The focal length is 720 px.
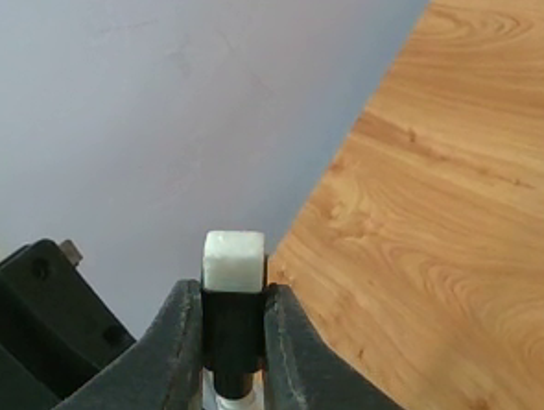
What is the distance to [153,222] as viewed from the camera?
0.757 meters

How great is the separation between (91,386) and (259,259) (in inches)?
1.92

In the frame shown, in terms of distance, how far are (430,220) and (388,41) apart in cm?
29.4

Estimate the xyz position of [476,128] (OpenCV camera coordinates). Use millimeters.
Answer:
(158, -59, 563)

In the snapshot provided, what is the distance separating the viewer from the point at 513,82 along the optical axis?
0.554m

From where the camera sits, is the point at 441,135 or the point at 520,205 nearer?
the point at 520,205

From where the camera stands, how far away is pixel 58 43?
2.233ft

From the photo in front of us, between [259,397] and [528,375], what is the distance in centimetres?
30.0

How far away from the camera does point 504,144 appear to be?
0.527 meters

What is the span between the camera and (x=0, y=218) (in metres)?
0.706

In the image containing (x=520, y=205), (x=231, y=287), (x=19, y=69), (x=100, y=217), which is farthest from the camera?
(x=100, y=217)

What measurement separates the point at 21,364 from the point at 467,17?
1.824 feet

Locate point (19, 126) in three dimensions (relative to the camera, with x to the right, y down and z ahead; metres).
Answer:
(-0.247, -0.076, 0.690)

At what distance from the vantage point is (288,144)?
2.553 feet

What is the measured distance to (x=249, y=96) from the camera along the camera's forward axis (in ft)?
2.467

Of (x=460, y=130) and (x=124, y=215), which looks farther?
(x=124, y=215)

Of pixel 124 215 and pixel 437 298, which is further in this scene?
pixel 124 215

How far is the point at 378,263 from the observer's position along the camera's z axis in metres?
0.583

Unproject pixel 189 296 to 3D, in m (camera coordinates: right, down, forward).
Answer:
(-0.016, 0.017, 0.134)

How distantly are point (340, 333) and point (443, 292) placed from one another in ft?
0.352

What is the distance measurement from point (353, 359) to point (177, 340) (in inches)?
17.98

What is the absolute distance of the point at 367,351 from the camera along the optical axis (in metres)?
0.538

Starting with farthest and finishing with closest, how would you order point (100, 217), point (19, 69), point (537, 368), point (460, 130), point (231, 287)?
point (100, 217), point (19, 69), point (460, 130), point (537, 368), point (231, 287)
